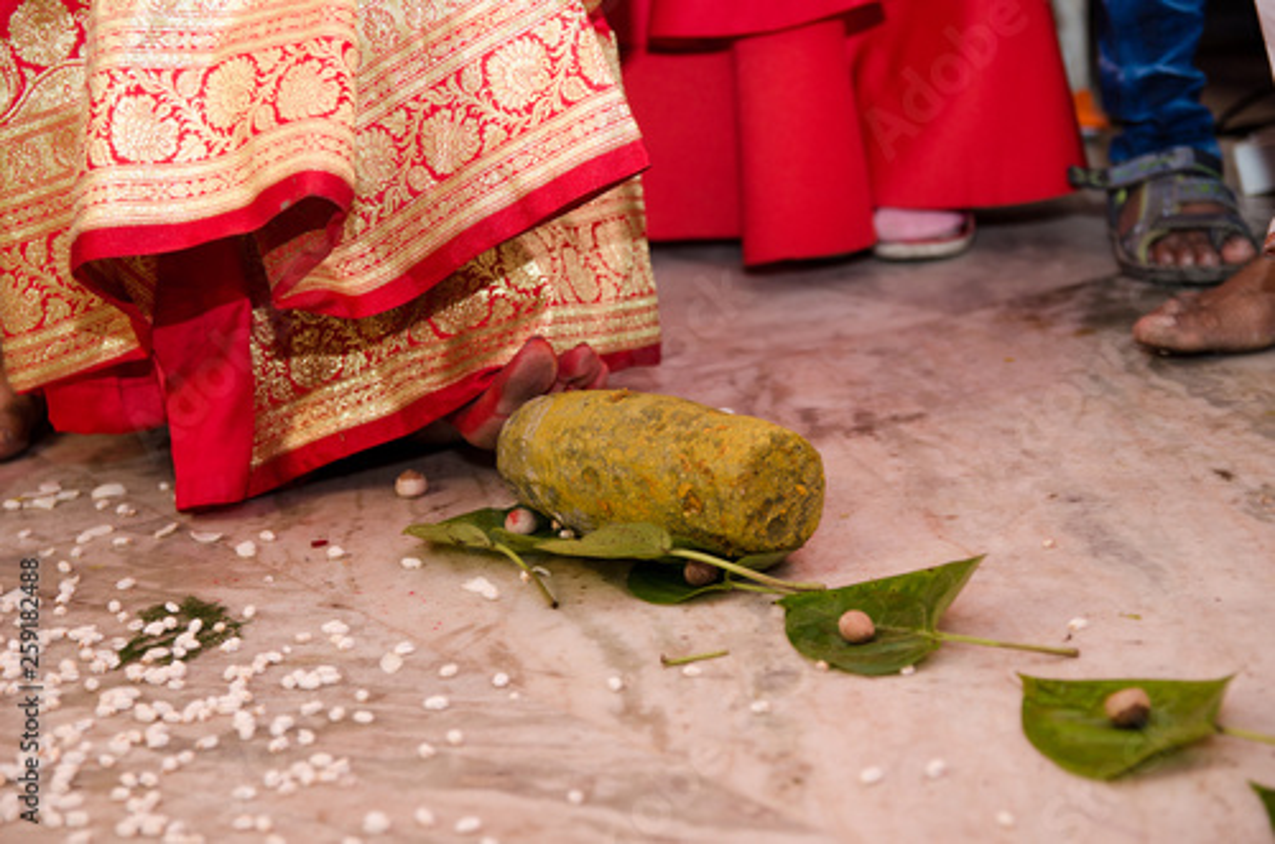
> How distant is the sandal @ (x=1166, y=212) from pixel (x=896, y=44) in feet? Return JSON.
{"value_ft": 1.0}
> How distant is the green betel leaf @ (x=1105, y=740) from the turmeric covered stone @ (x=664, y=470) in feet? Return JSON.
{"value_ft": 1.0}
> How distant is pixel (x=16, y=1) from pixel (x=807, y=11) in feet? Return JSON.
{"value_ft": 2.3}
> Has the green betel leaf @ (x=1105, y=740) got more than 8 ft of space between it and the camera? Return JSON.
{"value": false}
